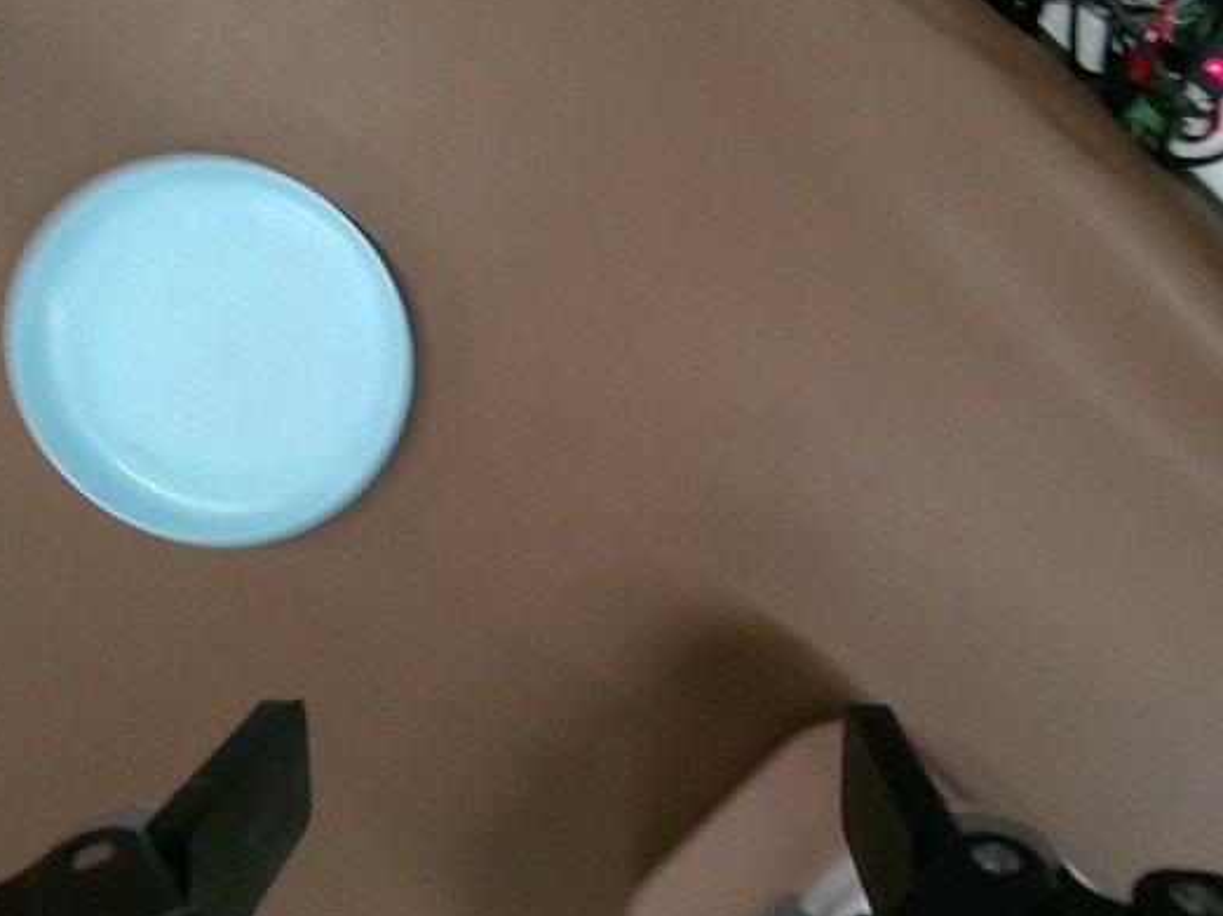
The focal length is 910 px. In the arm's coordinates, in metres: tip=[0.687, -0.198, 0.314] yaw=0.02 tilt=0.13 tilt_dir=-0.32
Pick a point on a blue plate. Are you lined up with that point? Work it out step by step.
Blue plate: at (210, 348)
Going straight down, the gripper lands at: (535, 449)
Error right in the picture ≈ -0.158 m
Error up in the picture ≈ 0.058 m
Picture right, in the arm's axes = (cos(yaw), sin(yaw)) = (cos(0.02), sin(0.02)) = (1.000, 0.020)
Picture up, in the arm's axes = (-sin(yaw), cos(yaw)) = (-0.020, 1.000)
Move = error right × picture right + error up × picture up = -0.158 × (1.000, 0.020) + 0.058 × (-0.020, 1.000) = (-0.159, 0.055) m
New position = tip + move = (0.687, -0.198) + (-0.159, 0.055) = (0.528, -0.143) m
Distance to move = √((-0.159)² + 0.055²) = 0.168 m
Lined up (within 0.02 m)? 0.168 ≥ 0.02, so no
